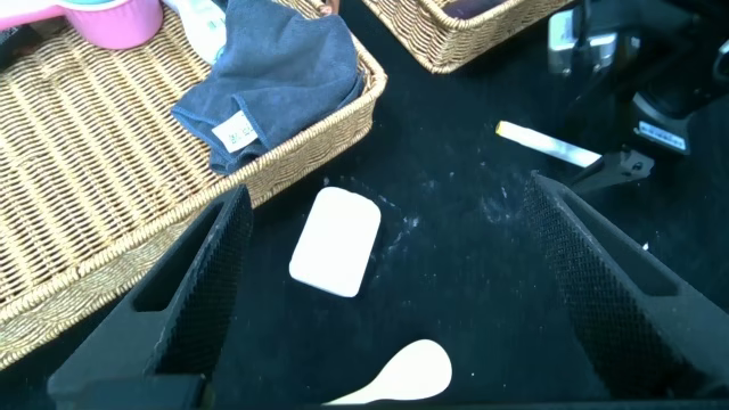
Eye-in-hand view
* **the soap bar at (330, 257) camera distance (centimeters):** 29.9
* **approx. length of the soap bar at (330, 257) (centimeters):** 8.6
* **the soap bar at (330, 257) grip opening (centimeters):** 5.8
